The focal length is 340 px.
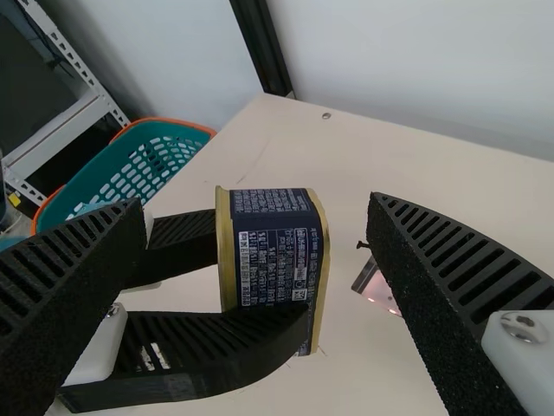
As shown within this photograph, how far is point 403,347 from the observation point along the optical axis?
0.319 metres

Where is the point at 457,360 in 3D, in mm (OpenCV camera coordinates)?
(37, 32, 70)

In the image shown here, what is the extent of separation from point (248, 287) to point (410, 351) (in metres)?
0.232

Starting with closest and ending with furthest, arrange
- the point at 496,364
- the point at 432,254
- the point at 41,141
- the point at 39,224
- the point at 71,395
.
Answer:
the point at 496,364 → the point at 432,254 → the point at 71,395 → the point at 39,224 → the point at 41,141

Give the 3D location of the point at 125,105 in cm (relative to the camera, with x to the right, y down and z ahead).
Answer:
(-63.6, -42.8, 141.6)

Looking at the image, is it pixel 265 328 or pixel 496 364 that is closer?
pixel 496 364

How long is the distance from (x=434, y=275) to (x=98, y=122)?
133.3 cm

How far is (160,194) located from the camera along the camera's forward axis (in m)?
0.565

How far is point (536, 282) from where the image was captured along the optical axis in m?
0.071

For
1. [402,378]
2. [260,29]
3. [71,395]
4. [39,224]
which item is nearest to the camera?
[71,395]

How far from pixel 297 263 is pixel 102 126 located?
49.25 inches

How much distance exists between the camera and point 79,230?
96 millimetres

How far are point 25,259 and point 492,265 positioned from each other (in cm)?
11.0

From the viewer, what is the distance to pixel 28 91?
101.2 centimetres

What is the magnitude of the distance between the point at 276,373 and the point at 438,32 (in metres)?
0.430

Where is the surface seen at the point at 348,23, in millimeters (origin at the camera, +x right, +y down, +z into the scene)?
(99, -258, 474)

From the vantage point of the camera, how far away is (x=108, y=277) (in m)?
0.097

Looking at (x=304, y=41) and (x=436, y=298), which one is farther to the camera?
(x=304, y=41)

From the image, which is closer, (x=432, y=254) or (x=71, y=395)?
(x=432, y=254)

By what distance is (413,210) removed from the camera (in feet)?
0.335

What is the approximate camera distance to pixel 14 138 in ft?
3.367

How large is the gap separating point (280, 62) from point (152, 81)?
603 millimetres

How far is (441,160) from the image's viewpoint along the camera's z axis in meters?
0.435
